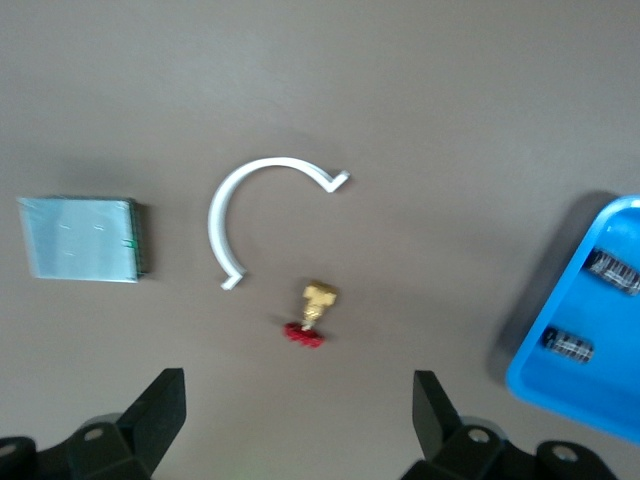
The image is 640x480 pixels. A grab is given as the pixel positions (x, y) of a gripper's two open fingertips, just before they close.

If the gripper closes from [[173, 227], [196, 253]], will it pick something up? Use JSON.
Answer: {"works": false, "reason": "misses"}

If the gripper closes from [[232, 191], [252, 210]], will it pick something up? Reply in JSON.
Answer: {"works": false, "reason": "finger_hits_object"}

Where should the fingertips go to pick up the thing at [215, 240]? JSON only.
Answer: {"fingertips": [[226, 169], [245, 189]]}

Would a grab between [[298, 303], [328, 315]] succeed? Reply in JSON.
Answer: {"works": true}

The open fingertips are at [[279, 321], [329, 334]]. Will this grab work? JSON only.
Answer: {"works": true}

